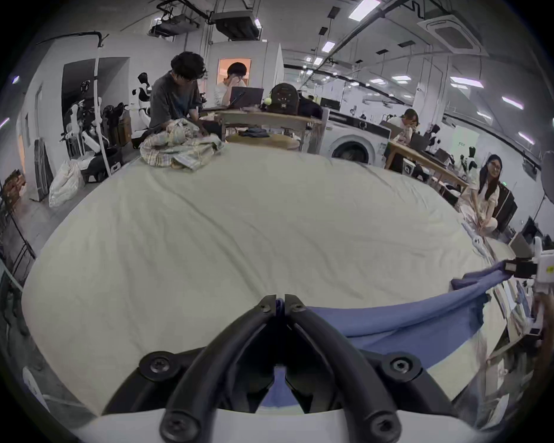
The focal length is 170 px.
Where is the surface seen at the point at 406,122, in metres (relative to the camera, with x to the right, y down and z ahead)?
(1.622, -1.251, 1.454)

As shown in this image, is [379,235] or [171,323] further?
[379,235]

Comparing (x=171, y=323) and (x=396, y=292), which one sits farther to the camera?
(x=396, y=292)

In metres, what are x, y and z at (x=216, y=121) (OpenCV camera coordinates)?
(-0.539, -0.887, 1.273)

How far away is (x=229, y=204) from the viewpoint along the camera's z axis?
0.418m

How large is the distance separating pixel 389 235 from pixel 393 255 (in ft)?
0.264

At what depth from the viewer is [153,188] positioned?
0.423 metres

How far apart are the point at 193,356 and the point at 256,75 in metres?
6.343

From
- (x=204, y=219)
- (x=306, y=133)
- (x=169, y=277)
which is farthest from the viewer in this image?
(x=306, y=133)

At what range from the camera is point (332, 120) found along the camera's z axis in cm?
104.6

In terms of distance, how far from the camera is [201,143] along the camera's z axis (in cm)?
61.0

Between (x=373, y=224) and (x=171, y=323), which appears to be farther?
(x=373, y=224)

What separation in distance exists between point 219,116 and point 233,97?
0.203 meters

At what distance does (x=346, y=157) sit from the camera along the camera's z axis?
124.9cm

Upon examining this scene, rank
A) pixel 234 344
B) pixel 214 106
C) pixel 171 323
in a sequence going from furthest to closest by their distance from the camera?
1. pixel 214 106
2. pixel 171 323
3. pixel 234 344

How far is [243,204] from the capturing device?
0.427 meters

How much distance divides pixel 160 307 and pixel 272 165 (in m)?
0.606

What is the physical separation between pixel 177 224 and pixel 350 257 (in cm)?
38.5

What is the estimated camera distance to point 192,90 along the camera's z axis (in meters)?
1.033

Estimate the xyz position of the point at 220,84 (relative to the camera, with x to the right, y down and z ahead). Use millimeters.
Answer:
(-616, -1495, 1384)

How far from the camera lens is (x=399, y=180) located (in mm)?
829

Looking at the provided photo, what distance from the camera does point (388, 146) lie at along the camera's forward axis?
114.9 cm

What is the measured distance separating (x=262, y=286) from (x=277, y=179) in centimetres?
39.2
